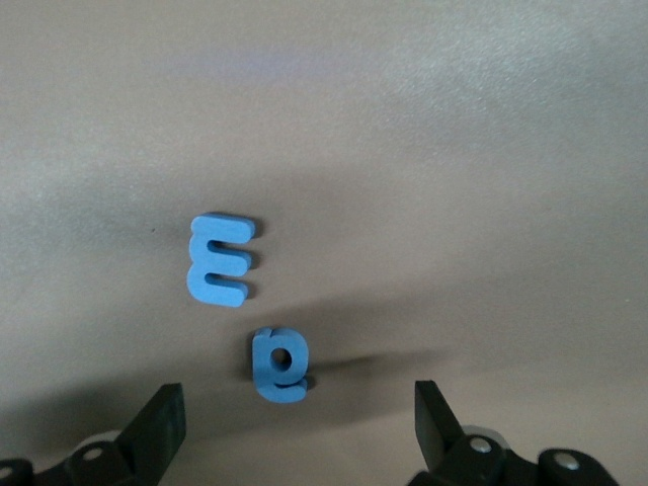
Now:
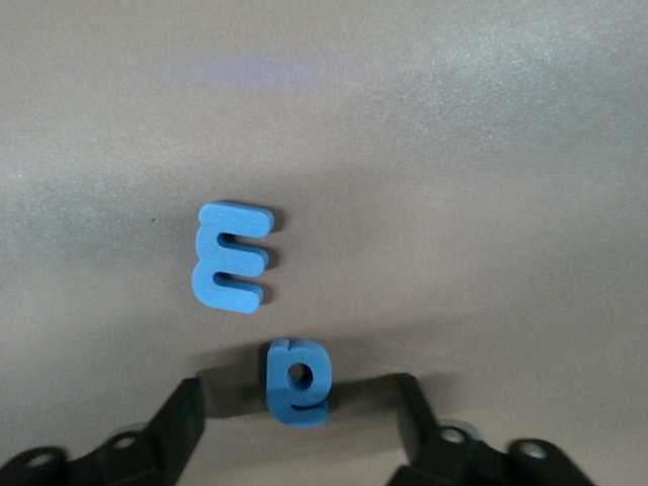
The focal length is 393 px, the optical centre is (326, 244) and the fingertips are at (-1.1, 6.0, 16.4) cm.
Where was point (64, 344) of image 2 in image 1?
[80, 337]
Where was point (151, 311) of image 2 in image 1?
[153, 307]
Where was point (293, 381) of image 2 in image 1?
[275, 363]
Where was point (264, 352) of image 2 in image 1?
[250, 339]
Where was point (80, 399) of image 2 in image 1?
[95, 382]
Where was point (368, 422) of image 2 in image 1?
[343, 396]
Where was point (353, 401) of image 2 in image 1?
[331, 377]
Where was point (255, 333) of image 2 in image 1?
[243, 322]
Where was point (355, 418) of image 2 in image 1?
[333, 392]
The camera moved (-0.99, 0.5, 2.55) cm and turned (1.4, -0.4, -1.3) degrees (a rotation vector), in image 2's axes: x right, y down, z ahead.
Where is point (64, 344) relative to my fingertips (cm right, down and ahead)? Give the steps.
Match in image 1: (80, 337)
Lens distortion: small
With the camera's turn undone = (80, 337) rotated by (-1.4, 0.4, 1.3) degrees = (80, 341)
Parallax in x = 80 − 64 = 16 px
Pixels from centre = 80 − 326 = -246 px
Depth = (focal length × move right − pixels from centre × move ahead) / parallax = (393 × (-0.99) − (-246) × 2.55) / 16 = (-389.07 − (-627.3)) / 16 = 238.23 / 16 = 14.9 cm
Right of the camera ≈ -10.1 cm
Down from the camera ≈ 3.8 cm
From the fingertips = (right, down, depth) − fingertips = (-10.1, 3.8, 14.9) − (-1.1, 6.0, 16.4) = (-9.0, -2.2, -1.5) cm
Between the fingers? no
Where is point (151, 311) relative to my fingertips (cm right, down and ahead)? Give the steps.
Match in image 1: (153, 307)
Lens distortion: small
With the camera's turn undone = (153, 307) rotated by (-1.4, 0.4, 1.3) degrees = (154, 313)
Parallax in x = 154 − 151 = 3 px, too small to triangulate
Depth ≈ 14.5 cm
Right of the camera = (x − centre x) × depth / focal length = (151 − 326) × 14.5 / 393 = -6.5 cm
Down from the camera = (y − centre y) × depth / focal length = (311 − 244) × 14.5 / 393 = 2.5 cm
From the fingertips = (right, down, depth) − fingertips = (-6.5, 2.5, 14.5) − (-1.1, 6.0, 16.4) = (-5.4, -3.5, -1.9) cm
Between the fingers? no
